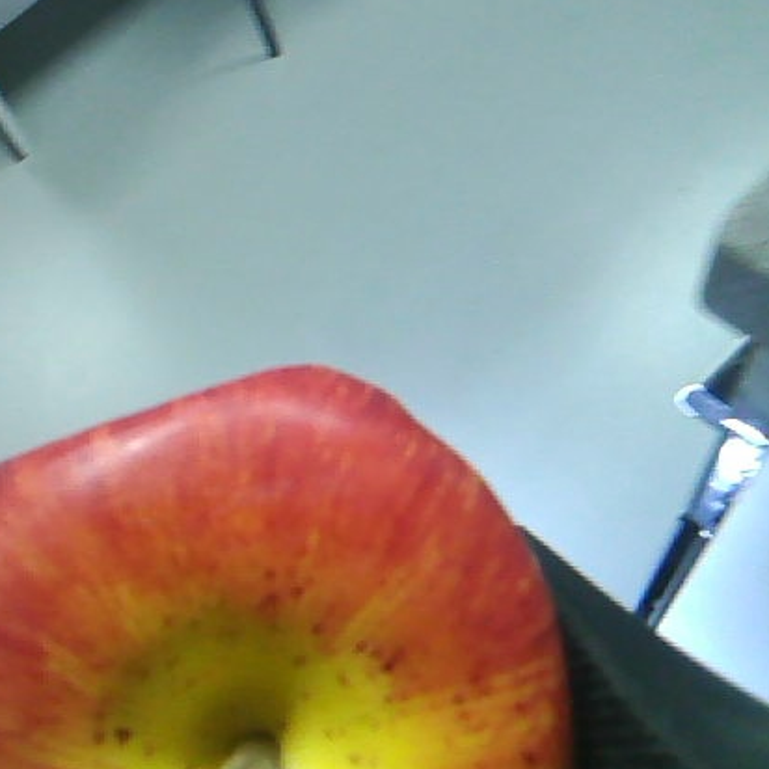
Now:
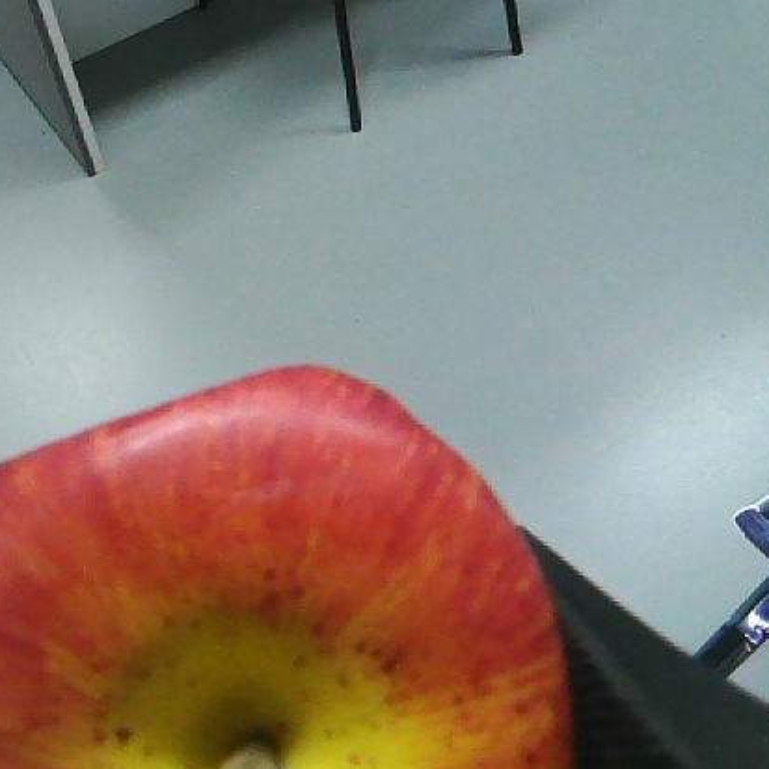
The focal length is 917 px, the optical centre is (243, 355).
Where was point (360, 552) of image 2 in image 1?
moved
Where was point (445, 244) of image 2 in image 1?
[386, 155]
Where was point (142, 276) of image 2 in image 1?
[90, 252]
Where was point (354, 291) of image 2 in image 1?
[303, 223]
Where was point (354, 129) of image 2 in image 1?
[274, 54]
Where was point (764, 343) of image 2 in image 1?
[722, 188]
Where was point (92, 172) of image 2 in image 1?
[19, 157]
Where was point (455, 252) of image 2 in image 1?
[396, 161]
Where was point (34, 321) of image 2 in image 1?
out of view
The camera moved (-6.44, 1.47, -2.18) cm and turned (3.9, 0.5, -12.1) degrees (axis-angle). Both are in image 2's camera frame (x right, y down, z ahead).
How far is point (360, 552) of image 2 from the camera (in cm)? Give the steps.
Same point in image 1: it moved, so can't triangulate
Depth ≈ 8.8 cm
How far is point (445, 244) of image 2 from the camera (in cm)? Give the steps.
Same point in image 1: (386, 155)
Lens distortion: small
Corrected for the turn = (386, 155) rotated by (-3.9, -0.5, 12.1) degrees = (408, 252)
Shift in x = 408 - 445 = -37 px
Pixels from centre = 408 - 243 = 165 px
Depth = (focal length * move right - pixels from centre * move ahead) / shift = (917 * (-6.44) - 165 * (-2.18)) / (-37) = (-5905.48 - (-359.7)) / (-37) = -5545.78 / (-37) = 149.9 cm
